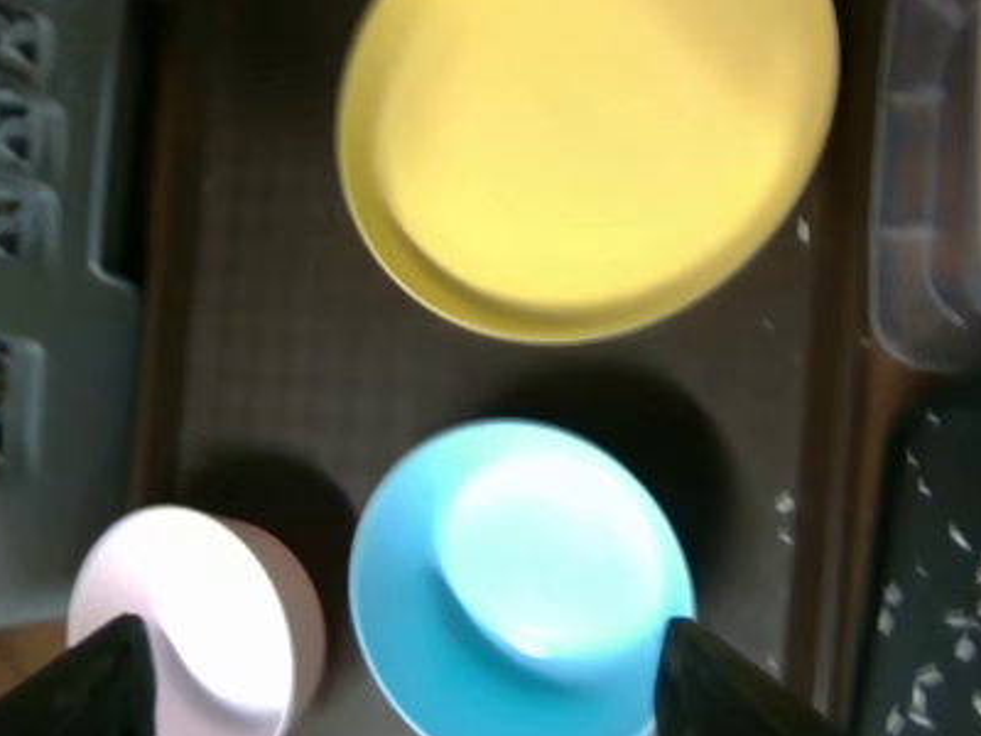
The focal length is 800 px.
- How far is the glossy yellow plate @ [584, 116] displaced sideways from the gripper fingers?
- 7.2cm right.
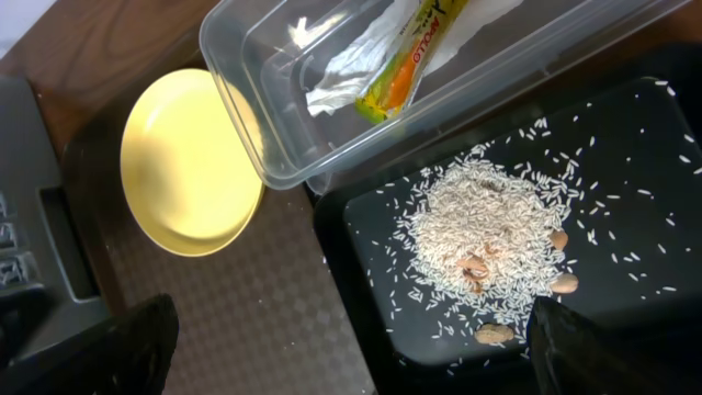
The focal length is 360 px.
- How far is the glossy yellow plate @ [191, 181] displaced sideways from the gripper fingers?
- 16.6cm left.
